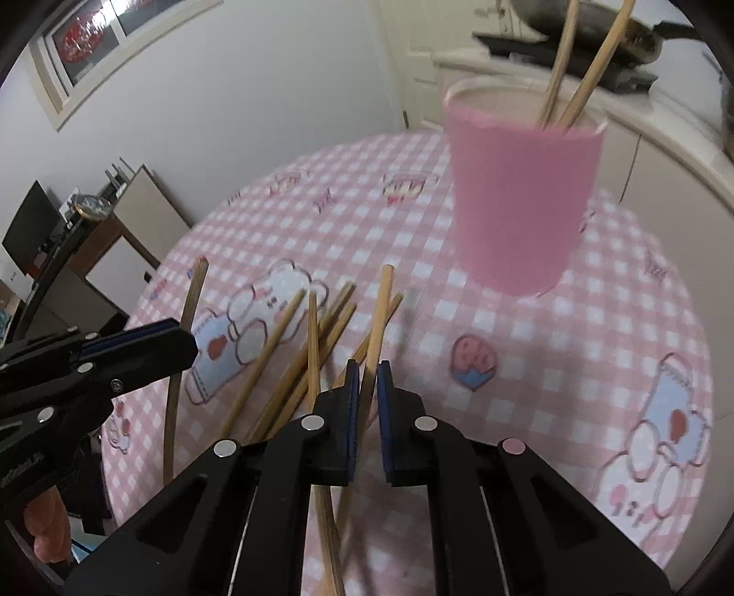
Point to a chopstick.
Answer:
(380, 311)

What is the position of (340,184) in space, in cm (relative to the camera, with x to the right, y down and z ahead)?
(-2.5, -11.6, 27.1)

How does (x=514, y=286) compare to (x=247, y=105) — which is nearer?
(x=514, y=286)

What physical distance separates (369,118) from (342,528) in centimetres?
174.9

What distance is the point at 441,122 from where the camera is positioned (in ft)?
3.853

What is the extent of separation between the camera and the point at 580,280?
14.8 centimetres

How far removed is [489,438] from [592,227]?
0.179m

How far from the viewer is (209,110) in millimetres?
1003

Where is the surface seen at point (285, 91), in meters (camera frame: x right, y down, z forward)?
(-0.404, -1.051, 1.106)

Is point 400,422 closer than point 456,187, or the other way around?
point 400,422

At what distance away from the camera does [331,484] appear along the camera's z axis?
0.214 ft

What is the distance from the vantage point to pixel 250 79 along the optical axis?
0.984 metres

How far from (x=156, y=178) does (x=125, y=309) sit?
72.6 centimetres

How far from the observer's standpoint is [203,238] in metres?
0.292

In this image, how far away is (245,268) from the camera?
0.236m

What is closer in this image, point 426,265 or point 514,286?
point 514,286

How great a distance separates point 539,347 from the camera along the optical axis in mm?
135

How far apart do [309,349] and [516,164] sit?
0.474ft
